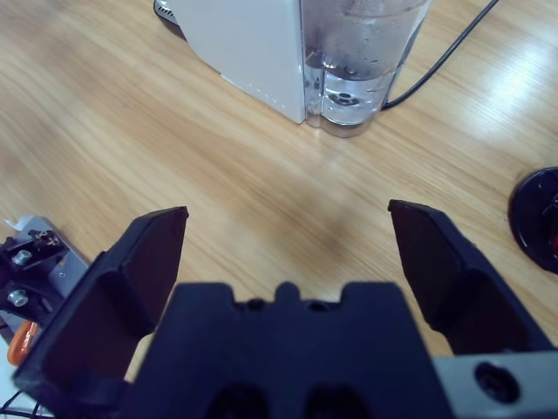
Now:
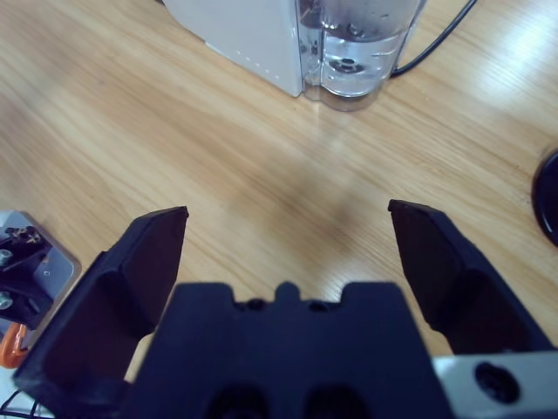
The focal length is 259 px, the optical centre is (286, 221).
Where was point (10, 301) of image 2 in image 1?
[25, 299]
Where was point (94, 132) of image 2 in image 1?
[116, 148]
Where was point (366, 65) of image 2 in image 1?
[360, 99]
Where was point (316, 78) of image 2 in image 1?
[317, 108]
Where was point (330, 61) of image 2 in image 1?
[330, 95]
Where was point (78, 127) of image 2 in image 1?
[102, 143]
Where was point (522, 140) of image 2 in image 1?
[499, 165]
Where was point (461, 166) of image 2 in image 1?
[444, 187]
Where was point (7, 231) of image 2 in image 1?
[30, 233]
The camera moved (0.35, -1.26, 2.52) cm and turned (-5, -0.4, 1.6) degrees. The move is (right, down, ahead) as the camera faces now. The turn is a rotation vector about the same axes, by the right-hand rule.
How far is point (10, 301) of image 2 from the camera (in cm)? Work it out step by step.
Match in image 1: (25, 299)
Lens distortion: too large to triangulate
Depth by eye ~ 23.6 cm
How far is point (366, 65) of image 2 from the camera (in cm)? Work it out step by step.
Match in image 1: (360, 99)
Lens distortion: small
Corrected for the turn = (360, 99) rotated by (5, 0.4, -1.6) degrees = (362, 68)
Shift in x = 362 - 366 = -4 px, too small to triangulate
Depth by eye ~ 19.6 cm
